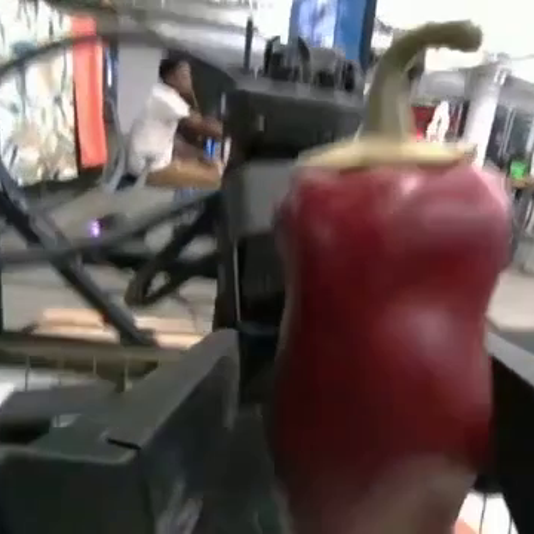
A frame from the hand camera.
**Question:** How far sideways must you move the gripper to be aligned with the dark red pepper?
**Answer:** 0.3 cm to the right

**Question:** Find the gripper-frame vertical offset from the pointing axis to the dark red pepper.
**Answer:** 2.5 cm up

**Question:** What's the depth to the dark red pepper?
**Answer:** 7.7 cm

